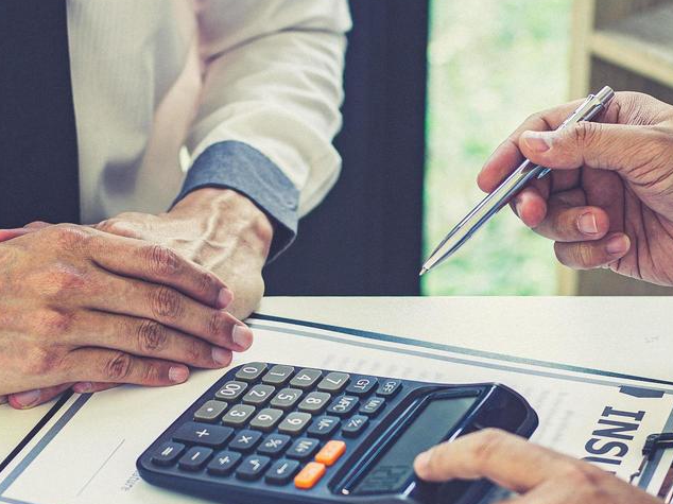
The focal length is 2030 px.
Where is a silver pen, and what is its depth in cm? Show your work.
Location: (511, 186)
Edges: (421, 272), (613, 89)
Span in pixels = sqrt((613 - 421)^2 + (272 - 89)^2) = 265 px
Physical span: about 12.9 cm
Depth = focal length * physical span / span in pixels = 2030 * 12.9 / 265 = 98.8 cm
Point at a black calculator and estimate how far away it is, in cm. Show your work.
Location: (331, 447)
Edges: (150, 447), (528, 434)
Span in pixels = sqrt((528 - 150)^2 + (447 - 434)^2) = 378 px
Physical span: about 16.5 cm
Depth = focal length * physical span / span in pixels = 2030 * 16.5 / 378 = 88.6 cm
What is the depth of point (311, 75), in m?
1.27
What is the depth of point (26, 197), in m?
1.10
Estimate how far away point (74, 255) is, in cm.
99.2
